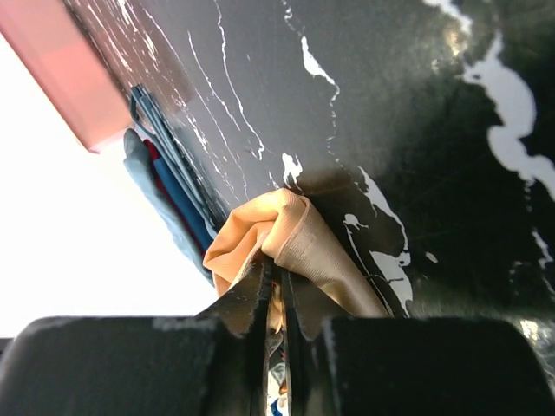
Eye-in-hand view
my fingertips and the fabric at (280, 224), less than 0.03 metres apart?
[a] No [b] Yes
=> a
